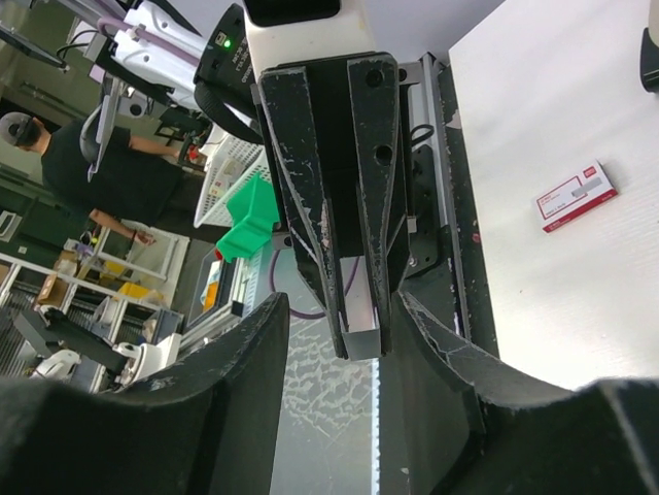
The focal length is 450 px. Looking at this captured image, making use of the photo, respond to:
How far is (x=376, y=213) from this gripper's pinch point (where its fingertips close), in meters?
0.049

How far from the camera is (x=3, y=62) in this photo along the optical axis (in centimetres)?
437.4

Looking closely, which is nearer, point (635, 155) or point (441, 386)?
point (441, 386)

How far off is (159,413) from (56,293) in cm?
387.2

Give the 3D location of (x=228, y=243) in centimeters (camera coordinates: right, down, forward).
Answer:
(-21.0, -0.8, 93.6)

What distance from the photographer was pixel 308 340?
66.4cm

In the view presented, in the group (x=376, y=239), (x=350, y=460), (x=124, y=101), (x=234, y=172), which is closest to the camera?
(x=376, y=239)

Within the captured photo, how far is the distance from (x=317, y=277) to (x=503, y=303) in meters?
0.278

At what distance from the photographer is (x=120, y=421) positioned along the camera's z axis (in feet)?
0.143

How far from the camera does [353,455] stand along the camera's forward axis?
1.628 ft

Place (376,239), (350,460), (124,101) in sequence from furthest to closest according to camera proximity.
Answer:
(124,101) > (350,460) > (376,239)

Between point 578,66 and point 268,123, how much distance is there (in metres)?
0.424

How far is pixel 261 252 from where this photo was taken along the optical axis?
947 millimetres

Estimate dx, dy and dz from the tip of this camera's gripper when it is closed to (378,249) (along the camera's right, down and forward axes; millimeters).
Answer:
(16, -17, 29)

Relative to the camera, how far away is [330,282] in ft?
0.579

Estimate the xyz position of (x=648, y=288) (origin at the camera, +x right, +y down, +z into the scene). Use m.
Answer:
(0.243, 0.031, 0.327)

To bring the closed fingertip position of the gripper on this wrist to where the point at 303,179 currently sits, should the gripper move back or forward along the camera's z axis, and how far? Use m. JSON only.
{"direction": "forward", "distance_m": 0.041}

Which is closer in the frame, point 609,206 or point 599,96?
point 609,206

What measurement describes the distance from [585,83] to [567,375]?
30.1 centimetres

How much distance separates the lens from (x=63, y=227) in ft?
15.197

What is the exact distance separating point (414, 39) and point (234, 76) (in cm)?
54.8

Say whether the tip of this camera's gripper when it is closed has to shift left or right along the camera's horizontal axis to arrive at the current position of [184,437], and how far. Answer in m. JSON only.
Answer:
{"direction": "left", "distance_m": 0.020}

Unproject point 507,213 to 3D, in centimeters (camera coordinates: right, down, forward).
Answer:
(19.0, -3.6, 46.7)

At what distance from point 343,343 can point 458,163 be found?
0.455 metres

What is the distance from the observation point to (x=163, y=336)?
11.630ft

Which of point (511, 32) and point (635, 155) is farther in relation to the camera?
point (511, 32)

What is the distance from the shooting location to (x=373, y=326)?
0.167m
